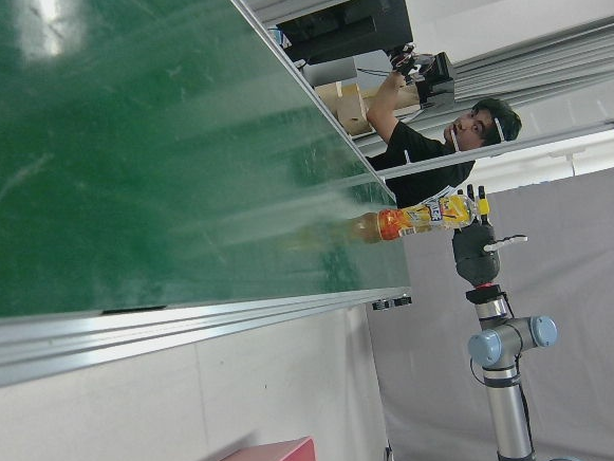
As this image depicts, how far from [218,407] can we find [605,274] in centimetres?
132.3

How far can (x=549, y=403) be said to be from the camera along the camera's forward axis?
1498 mm

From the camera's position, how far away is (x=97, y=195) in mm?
193

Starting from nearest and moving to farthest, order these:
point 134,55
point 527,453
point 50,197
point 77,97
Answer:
point 50,197 → point 77,97 → point 134,55 → point 527,453

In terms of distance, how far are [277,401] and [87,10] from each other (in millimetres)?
743

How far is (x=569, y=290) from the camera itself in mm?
1510

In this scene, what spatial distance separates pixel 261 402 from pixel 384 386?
3.199 feet

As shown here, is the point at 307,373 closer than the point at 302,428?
No

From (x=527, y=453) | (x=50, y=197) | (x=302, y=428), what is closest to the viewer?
(x=50, y=197)

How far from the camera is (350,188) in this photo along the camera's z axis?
0.794 metres

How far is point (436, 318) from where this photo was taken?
5.295 ft

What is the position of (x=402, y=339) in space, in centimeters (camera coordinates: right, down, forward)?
(32.1, 36.9, 164.8)

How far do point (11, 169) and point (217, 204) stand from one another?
0.480ft

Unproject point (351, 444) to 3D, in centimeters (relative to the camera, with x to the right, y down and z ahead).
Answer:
(11.1, 53.7, 122.2)

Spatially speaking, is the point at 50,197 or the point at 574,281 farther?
the point at 574,281

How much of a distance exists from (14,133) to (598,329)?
1.672 metres

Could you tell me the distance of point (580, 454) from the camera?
1459 millimetres

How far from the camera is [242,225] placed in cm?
32.8

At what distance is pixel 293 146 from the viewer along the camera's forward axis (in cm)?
48.8

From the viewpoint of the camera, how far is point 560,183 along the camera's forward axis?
5.071 feet

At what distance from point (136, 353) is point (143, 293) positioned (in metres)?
0.026

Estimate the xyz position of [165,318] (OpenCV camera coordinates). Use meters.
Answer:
(-0.066, 0.041, 0.226)

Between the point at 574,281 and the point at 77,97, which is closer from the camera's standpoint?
the point at 77,97
